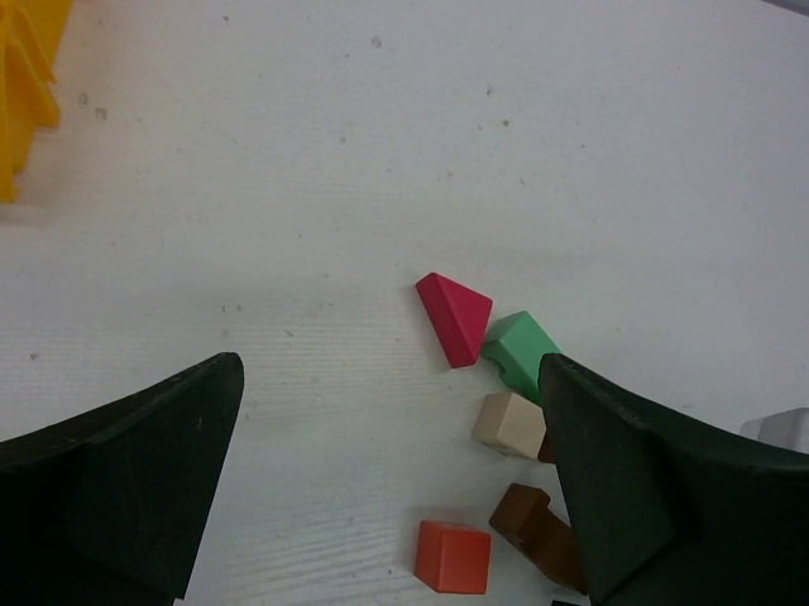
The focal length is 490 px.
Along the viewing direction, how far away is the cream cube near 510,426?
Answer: 282 mm
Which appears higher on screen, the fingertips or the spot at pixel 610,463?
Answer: the fingertips
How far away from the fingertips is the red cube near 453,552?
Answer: 151 mm
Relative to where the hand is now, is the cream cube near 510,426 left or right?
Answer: right
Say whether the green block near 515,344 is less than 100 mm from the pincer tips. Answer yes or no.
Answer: no
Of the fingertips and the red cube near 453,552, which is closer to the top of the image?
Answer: the fingertips
